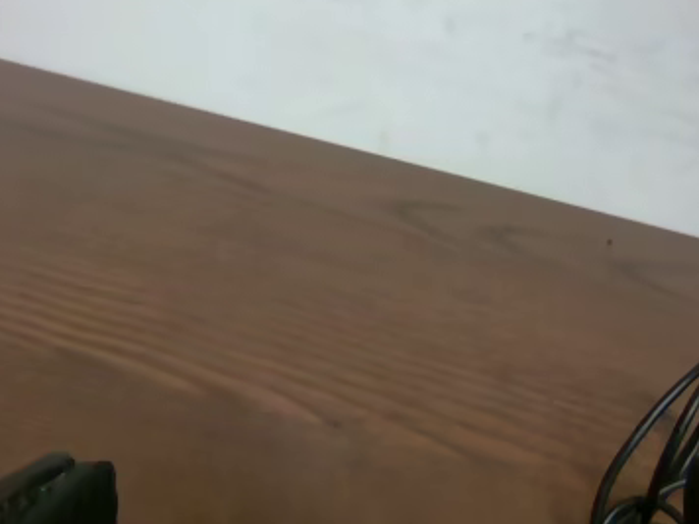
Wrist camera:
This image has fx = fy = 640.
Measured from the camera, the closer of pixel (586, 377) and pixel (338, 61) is pixel (586, 377).
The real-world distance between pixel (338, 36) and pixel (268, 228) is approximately 0.21 meters.
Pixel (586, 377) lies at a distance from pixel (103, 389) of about 0.27 meters.
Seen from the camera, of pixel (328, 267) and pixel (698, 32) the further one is pixel (698, 32).
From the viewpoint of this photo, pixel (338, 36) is 0.57 meters away.
